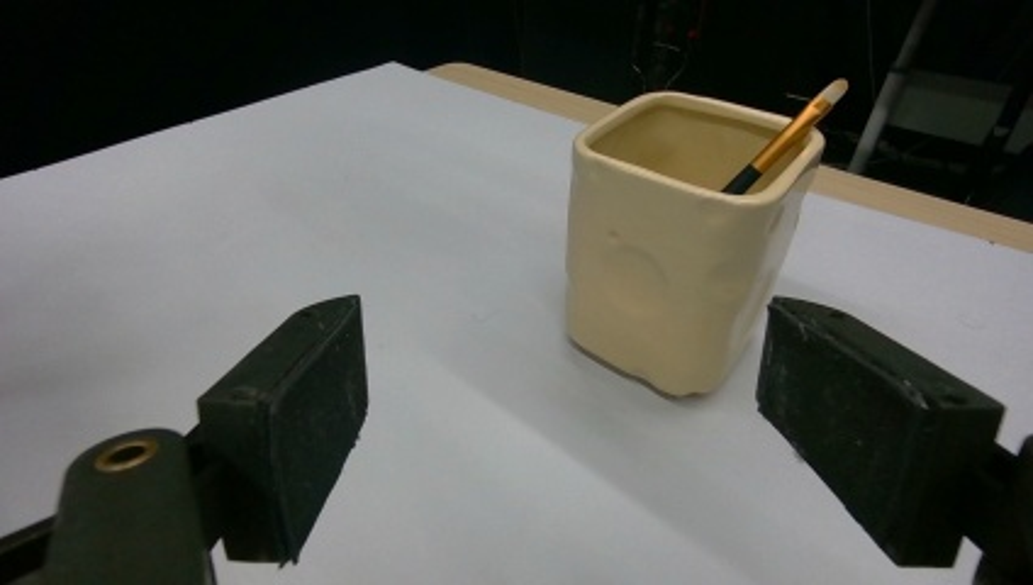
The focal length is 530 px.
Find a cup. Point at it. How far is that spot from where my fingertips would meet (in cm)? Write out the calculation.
Where the fingertips would meet: pixel (557, 322), depth ≈ 11.2 cm
Cup: pixel (680, 230), depth ≈ 18.8 cm
Forward = object depth - fingertip depth = 18.8 - 11.2 = 7.6 cm
Right of the fingertips ≈ 5.0 cm
Down from the fingertips ≈ -2.8 cm
Straight-line distance = √(forward² + right² + down²) = √(7.6² + 5.0² + (-2.8)²) = 9.5 cm
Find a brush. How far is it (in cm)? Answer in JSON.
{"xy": [785, 132], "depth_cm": 21.5}
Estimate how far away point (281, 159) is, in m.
0.448
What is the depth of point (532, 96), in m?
0.598
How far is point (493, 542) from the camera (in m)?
0.198
